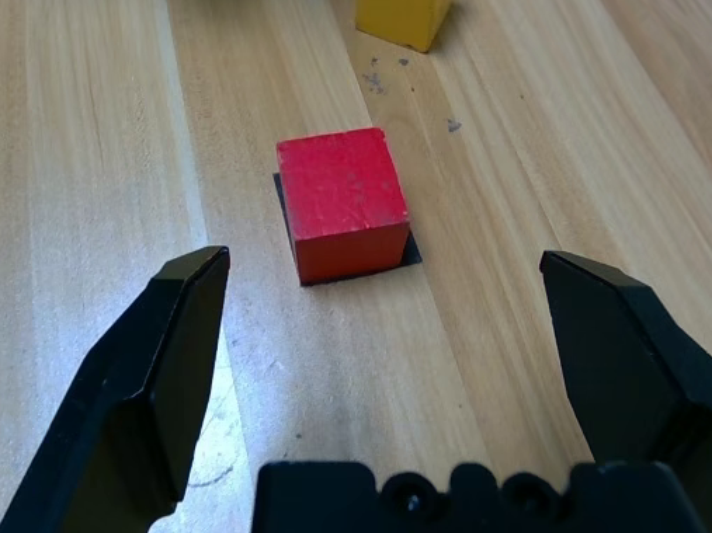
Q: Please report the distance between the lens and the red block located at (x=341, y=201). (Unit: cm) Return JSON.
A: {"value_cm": 18.3}
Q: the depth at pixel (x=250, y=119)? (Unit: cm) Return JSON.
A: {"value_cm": 24.3}
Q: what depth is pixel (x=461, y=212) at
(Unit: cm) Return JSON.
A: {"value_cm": 22.9}
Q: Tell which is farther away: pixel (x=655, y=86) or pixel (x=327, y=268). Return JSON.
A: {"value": "pixel (x=655, y=86)"}
